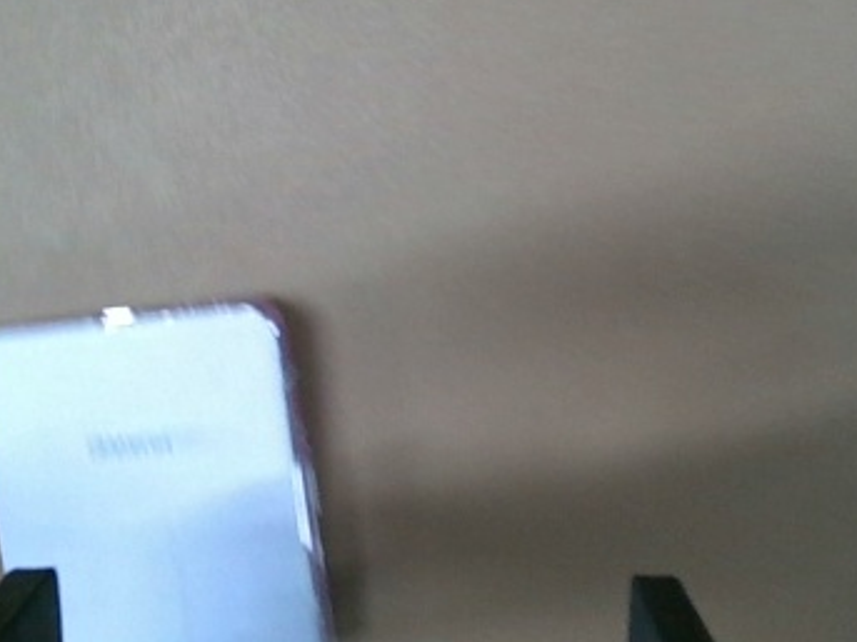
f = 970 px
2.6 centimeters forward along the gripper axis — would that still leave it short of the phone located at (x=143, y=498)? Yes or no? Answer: yes
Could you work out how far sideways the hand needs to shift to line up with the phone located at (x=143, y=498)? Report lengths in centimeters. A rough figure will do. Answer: 5 to the left
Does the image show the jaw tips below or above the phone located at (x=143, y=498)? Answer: below
